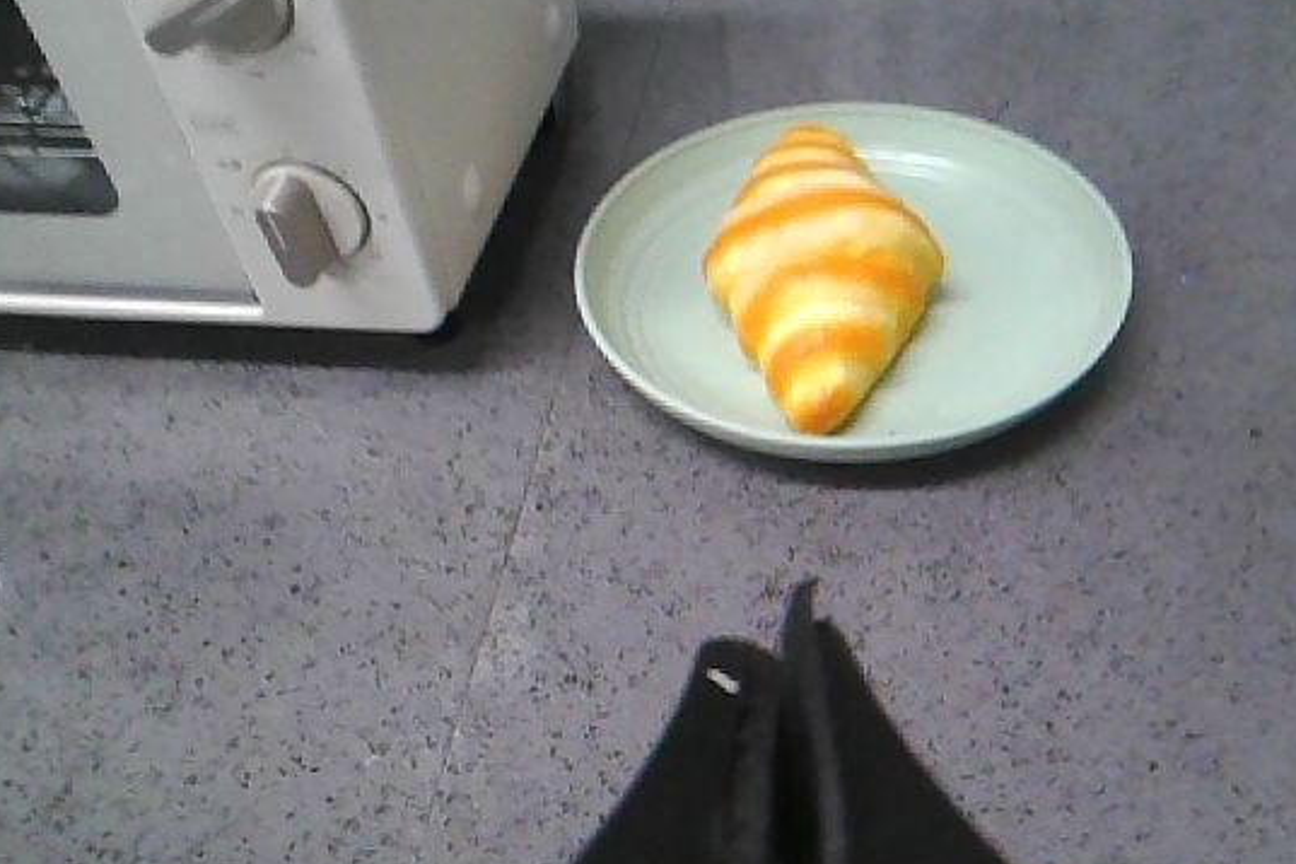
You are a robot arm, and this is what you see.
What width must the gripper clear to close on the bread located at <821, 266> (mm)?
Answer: 73 millimetres
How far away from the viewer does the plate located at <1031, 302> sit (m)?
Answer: 0.428 metres
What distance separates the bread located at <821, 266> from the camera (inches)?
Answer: 15.4 inches
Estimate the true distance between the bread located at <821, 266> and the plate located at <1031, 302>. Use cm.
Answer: 8.6 centimetres
